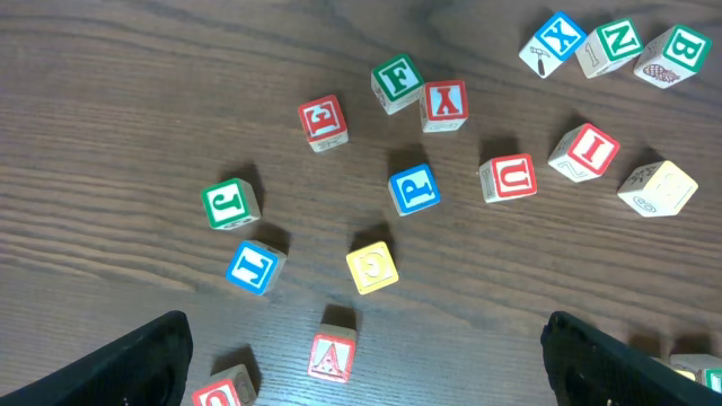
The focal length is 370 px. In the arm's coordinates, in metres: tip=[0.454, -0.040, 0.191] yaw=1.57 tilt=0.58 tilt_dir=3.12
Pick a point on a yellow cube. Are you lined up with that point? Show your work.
Yellow cube: pixel (375, 274)
Going straight down, the gripper lands at: (358, 279)
Gap right in the image ≈ 0.012 m
Gap up in the image ≈ 0.003 m
Image right, in the arm's axes = (cos(yaw), sin(yaw)) = (cos(1.57), sin(1.57)) = (0.001, 1.000)
Image up, in the arm's axes = (-sin(yaw), cos(yaw)) = (-1.000, 0.001)
Move = gap right × image right + gap up × image up = 0.012 × (0.001, 1.000) + 0.003 × (-1.000, 0.001) = (-0.003, 0.012) m
New position = tip + move = (0.454, -0.040) + (-0.003, 0.012) = (0.451, -0.028) m
Distance to move = √((-0.003)² + 0.012²) = 0.012 m
Lined up (within 0.02 m)? 0.012 < 0.02, so yes
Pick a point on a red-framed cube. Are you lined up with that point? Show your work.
Red-framed cube: pixel (319, 113)
Going straight down, the gripper lands at: (358, 279)
Gap right in the image ≈ -0.030 m
Gap up in the image ≈ 0.121 m
Image right, in the arm's axes = (cos(yaw), sin(yaw)) = (cos(1.57), sin(1.57)) = (0.001, 1.000)
Image up, in the arm's axes = (-sin(yaw), cos(yaw)) = (-1.000, 0.001)
Move = gap right × image right + gap up × image up = -0.030 × (0.001, 1.000) + 0.121 × (-1.000, 0.001) = (-0.121, -0.030) m
New position = tip + move = (0.454, -0.040) + (-0.121, -0.030) = (0.333, -0.070) m
Distance to move = √((-0.121)² + (-0.030)²) = 0.125 m
Lined up (within 0.02 m)? 0.125 ≥ 0.02, so no
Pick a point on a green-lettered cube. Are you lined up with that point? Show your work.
Green-lettered cube: pixel (229, 196)
Going straight down, the gripper lands at: (358, 279)
Gap right in the image ≈ -0.094 m
Gap up in the image ≈ 0.058 m
Image right, in the arm's axes = (cos(yaw), sin(yaw)) = (cos(1.57), sin(1.57)) = (0.001, 1.000)
Image up, in the arm's axes = (-sin(yaw), cos(yaw)) = (-1.000, 0.001)
Move = gap right × image right + gap up × image up = -0.094 × (0.001, 1.000) + 0.058 × (-1.000, 0.001) = (-0.058, -0.094) m
New position = tip + move = (0.454, -0.040) + (-0.058, -0.094) = (0.396, -0.134) m
Distance to move = √((-0.058)² + (-0.094)²) = 0.110 m
Lined up (within 0.02 m)? 0.110 ≥ 0.02, so no
